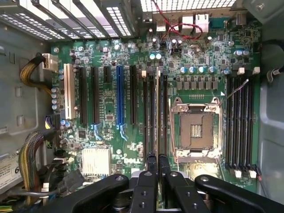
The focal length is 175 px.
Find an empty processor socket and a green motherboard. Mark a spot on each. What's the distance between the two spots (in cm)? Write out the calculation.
Empty processor socket: at (195, 131), depth ≈ 26.7 cm
Green motherboard: at (106, 111), depth ≈ 28.1 cm
Offset across the image ≈ 14.2 cm
Depth offset = 28.1 − 26.7 = 1.4 cm
Straight-line distance = √(offset across the image² + depth offset²) = √(14.2² + 1.4²) = 14.3 cm
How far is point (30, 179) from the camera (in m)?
0.216
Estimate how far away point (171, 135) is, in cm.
26.5
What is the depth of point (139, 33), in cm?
26.7
